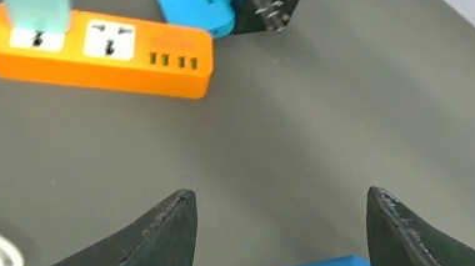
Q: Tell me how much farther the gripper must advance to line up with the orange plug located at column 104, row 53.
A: 0.196 metres
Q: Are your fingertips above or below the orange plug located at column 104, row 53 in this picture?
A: below
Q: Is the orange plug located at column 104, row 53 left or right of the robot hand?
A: left
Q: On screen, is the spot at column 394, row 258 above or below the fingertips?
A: below
